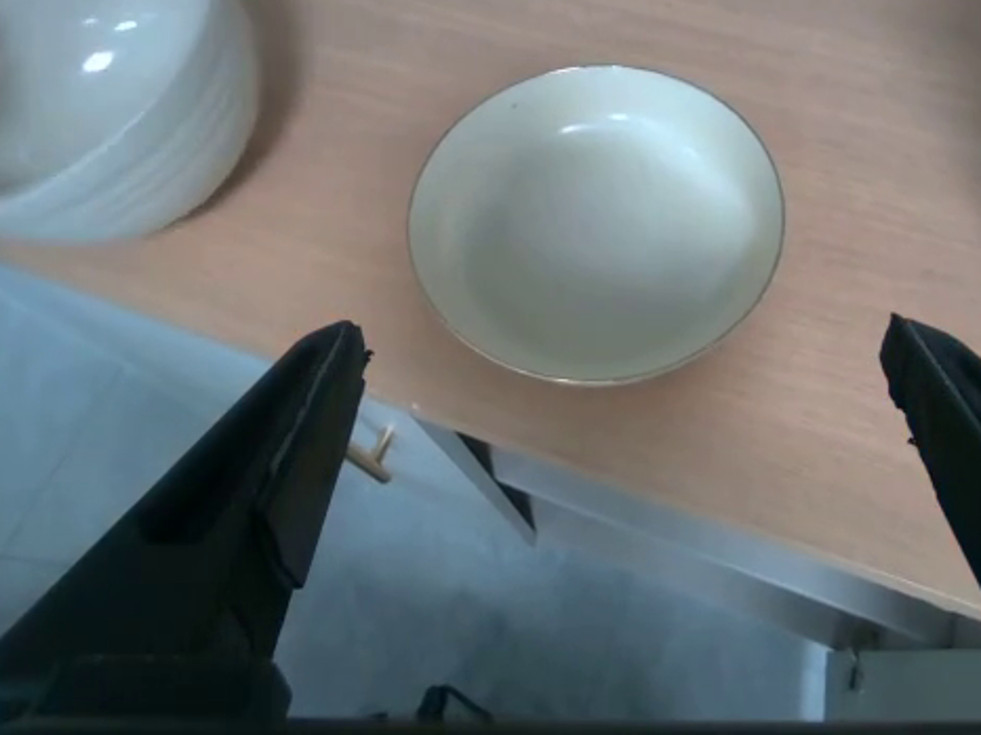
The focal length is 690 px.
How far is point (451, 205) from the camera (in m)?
0.287
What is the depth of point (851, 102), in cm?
31.0
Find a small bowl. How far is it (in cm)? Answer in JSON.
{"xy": [596, 220], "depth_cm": 29.8}
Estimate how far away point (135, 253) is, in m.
0.337
